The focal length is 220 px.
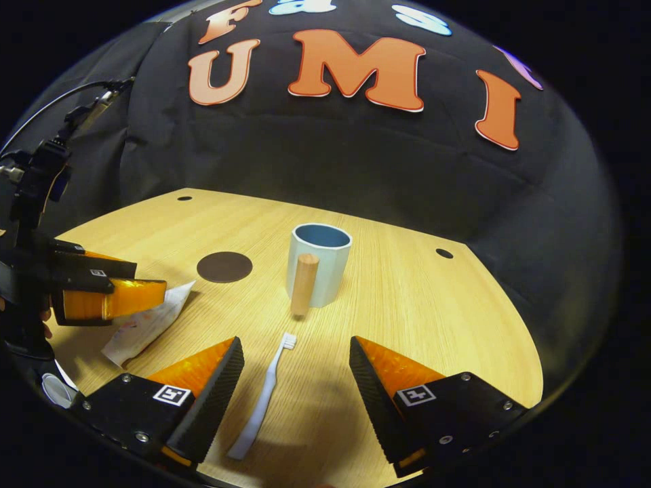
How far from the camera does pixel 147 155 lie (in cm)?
52.0

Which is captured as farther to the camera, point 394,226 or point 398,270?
point 394,226

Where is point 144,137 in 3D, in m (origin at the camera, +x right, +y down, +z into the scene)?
(-0.624, -0.453, 0.480)

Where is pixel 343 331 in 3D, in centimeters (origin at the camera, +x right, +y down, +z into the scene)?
(2.4, 11.9, 24.2)

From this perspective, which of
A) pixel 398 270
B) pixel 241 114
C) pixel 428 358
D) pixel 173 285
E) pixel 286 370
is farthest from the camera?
pixel 241 114

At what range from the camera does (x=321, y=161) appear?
59.9 cm

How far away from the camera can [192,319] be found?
0.210 m

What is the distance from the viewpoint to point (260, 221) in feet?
1.693

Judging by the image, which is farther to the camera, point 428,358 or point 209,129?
point 209,129

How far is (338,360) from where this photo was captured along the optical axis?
0.660 feet

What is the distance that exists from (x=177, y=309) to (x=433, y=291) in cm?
39.6

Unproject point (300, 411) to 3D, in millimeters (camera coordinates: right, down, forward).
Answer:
(-15, 168, 137)

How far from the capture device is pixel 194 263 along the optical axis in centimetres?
31.2

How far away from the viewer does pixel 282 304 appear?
27.0 cm

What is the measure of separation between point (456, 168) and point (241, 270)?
2.007 feet

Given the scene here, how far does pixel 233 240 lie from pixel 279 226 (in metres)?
0.127

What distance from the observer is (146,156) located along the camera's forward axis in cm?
51.9

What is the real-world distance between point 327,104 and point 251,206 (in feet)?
1.337

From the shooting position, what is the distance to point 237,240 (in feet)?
1.349

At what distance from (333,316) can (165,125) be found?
0.861 meters

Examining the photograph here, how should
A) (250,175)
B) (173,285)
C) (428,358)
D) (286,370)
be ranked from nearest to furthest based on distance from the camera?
1. (286,370)
2. (428,358)
3. (173,285)
4. (250,175)

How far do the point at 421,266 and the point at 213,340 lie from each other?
1.324ft

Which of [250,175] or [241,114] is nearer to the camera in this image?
[241,114]
